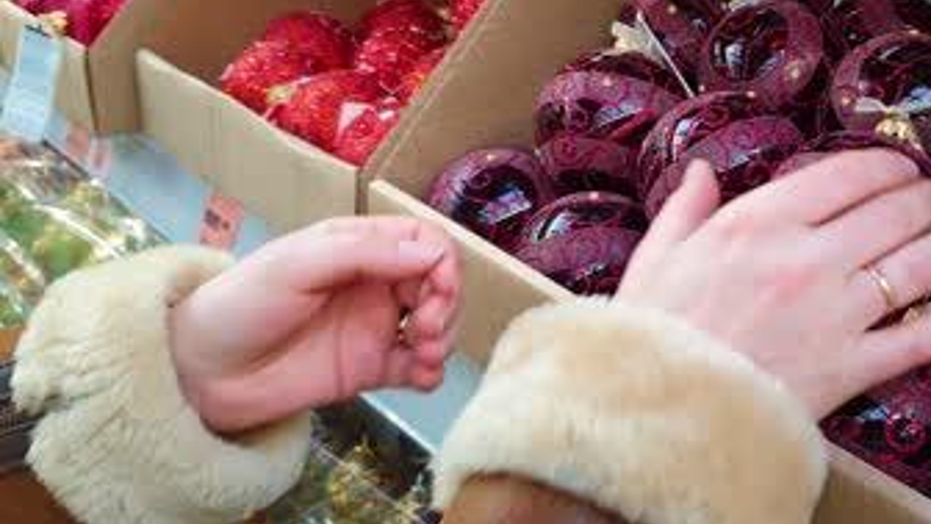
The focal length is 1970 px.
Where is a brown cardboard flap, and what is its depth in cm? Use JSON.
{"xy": [242, 151], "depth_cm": 108.9}
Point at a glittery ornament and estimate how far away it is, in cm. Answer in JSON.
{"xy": [910, 425], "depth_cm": 73.4}
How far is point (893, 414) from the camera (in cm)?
73.4
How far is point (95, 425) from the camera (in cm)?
81.1
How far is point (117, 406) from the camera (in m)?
0.81
